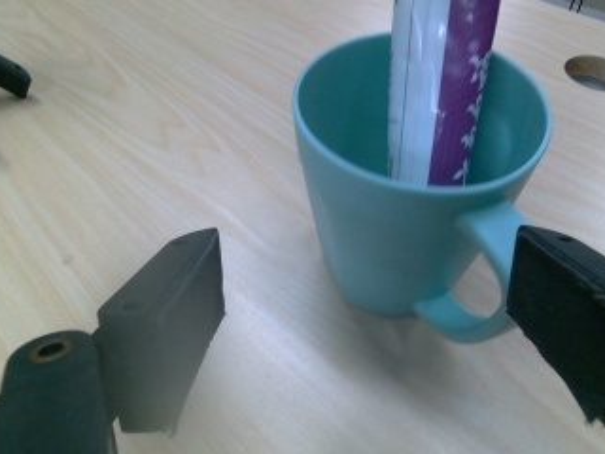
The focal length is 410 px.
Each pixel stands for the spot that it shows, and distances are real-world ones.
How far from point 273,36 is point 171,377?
1.155ft

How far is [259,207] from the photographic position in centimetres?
24.6

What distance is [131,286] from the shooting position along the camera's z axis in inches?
2.92

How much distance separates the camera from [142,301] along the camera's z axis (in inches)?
2.73

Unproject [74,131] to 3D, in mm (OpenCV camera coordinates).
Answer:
(-161, -68, 302)

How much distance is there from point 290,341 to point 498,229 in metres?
0.114

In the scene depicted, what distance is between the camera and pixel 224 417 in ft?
0.578

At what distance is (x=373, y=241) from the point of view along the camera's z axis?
141 mm

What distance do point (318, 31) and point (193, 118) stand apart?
0.488 ft

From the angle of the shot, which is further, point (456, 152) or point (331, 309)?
point (331, 309)

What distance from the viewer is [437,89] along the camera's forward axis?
0.143 m

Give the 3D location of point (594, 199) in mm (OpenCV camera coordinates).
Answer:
(174, -16, 232)

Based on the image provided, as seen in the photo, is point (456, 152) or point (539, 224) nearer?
point (456, 152)

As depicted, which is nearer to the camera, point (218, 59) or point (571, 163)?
point (571, 163)

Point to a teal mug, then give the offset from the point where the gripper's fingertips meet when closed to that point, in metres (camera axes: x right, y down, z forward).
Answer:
(403, 218), offset (0.015, -0.009, 0.012)

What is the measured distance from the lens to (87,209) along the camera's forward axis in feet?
0.839

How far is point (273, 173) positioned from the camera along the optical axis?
0.262 meters

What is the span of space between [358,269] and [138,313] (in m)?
0.110

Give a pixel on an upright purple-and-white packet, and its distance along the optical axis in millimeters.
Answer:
(445, 86), 142 millimeters
